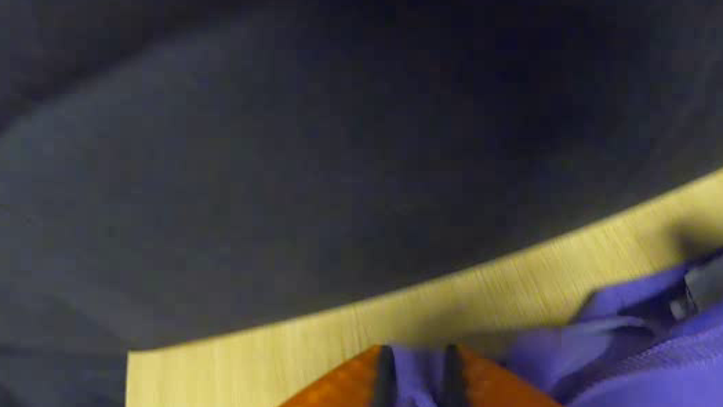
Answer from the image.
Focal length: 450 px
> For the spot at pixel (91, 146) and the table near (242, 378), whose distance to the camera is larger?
table near (242, 378)
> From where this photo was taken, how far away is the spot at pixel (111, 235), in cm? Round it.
23
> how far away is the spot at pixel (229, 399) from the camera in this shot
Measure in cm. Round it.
40
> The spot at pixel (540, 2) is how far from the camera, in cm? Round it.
15
